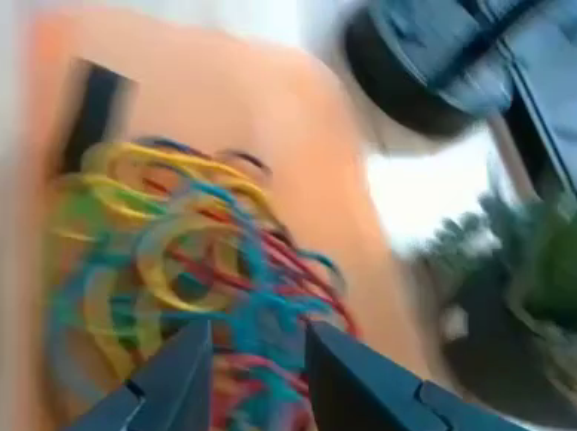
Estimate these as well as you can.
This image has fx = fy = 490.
Please report the left/right offset of the orange translucent bin at <230, 94> from the gripper.
Answer:
Left by 0.3 inches.
remaining TCP advance to the orange translucent bin at <230, 94>?
Answer:
About 7.7 inches.
Up or down from the gripper's aim in the wrist cam: how far to the orange translucent bin at <230, 94>?
Answer:
Up by 2.0 inches.
